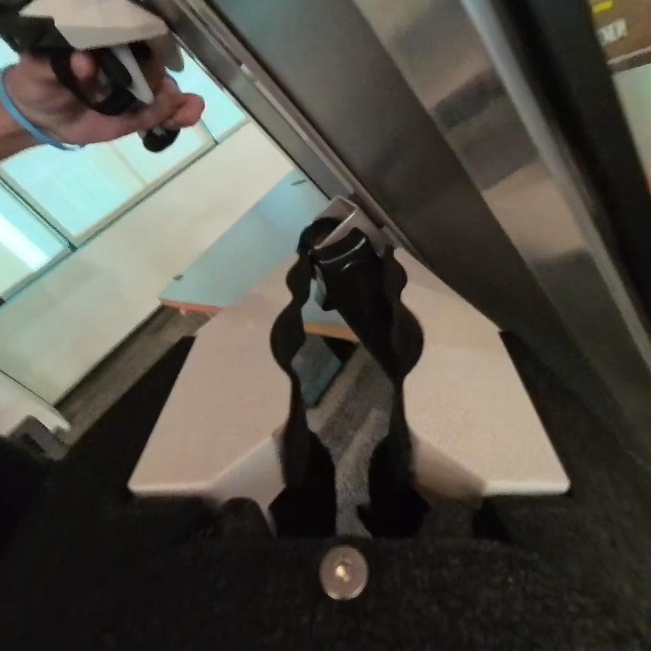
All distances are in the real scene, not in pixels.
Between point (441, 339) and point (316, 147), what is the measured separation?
3.71 inches

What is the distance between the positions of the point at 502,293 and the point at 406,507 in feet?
0.318

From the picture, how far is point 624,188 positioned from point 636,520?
0.048m

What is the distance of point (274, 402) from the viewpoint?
79 mm

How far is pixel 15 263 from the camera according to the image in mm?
2906

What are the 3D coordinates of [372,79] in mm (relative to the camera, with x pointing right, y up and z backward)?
(9, 49, -76)

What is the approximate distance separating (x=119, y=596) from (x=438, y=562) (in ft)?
0.126

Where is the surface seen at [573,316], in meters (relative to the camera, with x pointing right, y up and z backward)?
(0.055, 0.002, -0.086)

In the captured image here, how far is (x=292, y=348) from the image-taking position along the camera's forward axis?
10.4cm

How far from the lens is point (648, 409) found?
97 millimetres

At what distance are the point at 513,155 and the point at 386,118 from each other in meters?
0.041

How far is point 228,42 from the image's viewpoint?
4.99 inches

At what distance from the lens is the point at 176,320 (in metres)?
3.186

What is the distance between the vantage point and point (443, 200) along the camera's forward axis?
0.097 m

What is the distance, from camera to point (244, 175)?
3832 mm

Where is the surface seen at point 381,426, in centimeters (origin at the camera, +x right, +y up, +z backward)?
(19.6, -33.7, -139.8)

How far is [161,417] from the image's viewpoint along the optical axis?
0.256 ft
